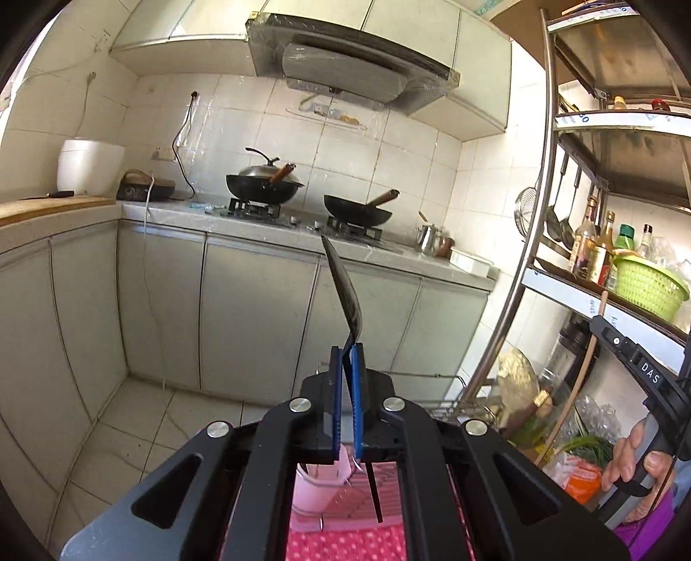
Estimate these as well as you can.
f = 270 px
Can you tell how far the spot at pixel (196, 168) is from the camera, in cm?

The camera is 114.8 cm from the spot at pixel (196, 168).

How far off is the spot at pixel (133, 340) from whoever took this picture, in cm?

About 81.4 cm from the camera.

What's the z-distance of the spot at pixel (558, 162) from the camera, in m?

0.720 m or so.

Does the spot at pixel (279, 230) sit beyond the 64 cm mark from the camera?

Yep.

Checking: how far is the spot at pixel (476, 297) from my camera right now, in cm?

That's 106.5 cm.

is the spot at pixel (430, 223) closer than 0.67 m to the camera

Nope.

